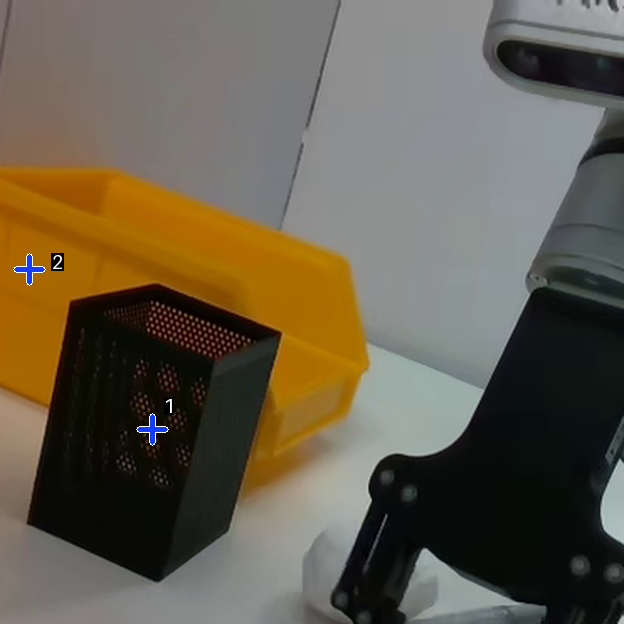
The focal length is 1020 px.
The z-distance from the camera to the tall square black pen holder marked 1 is 44.9 cm.
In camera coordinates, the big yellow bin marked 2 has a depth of 58.4 cm.
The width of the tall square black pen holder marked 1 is 9.8 cm.
